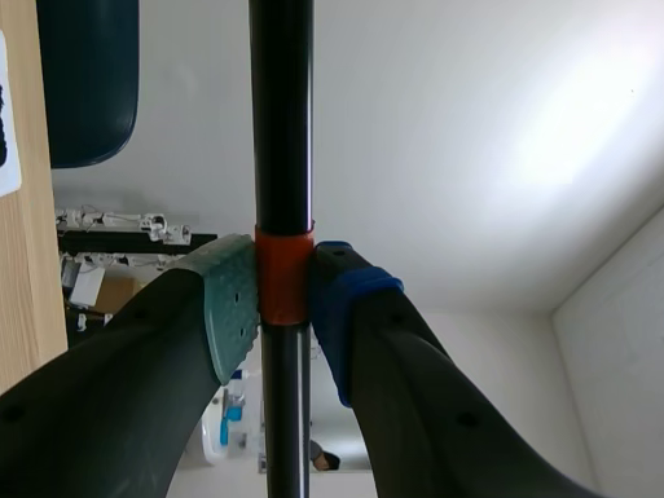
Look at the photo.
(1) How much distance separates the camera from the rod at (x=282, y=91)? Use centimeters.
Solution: 10.4cm
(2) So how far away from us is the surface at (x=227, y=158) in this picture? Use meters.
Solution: 1.682m
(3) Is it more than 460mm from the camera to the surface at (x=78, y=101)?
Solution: Yep
